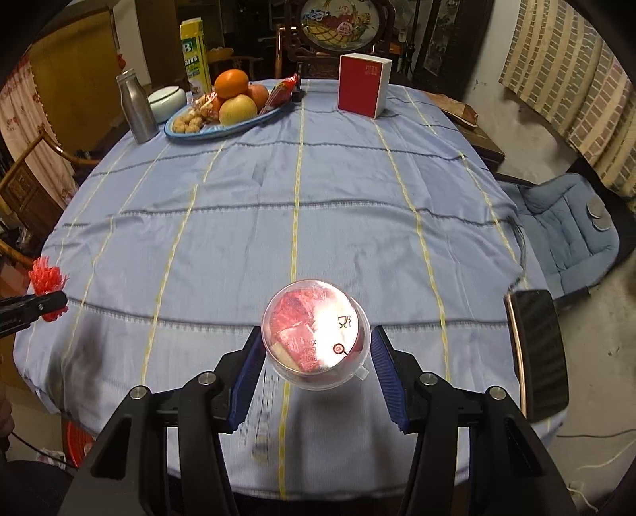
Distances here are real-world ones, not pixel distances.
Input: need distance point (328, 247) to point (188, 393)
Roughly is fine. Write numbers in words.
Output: twenty-three centimetres
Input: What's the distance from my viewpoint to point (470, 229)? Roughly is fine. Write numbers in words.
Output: thirty centimetres
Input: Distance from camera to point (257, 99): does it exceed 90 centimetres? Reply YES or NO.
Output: NO
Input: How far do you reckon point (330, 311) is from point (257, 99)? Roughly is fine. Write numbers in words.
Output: fifty centimetres
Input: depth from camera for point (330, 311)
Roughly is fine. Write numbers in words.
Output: twelve centimetres
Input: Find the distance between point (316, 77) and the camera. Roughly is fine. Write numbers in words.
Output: forty-nine centimetres
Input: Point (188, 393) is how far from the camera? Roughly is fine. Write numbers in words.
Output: six centimetres
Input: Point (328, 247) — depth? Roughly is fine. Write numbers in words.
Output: twenty-eight centimetres
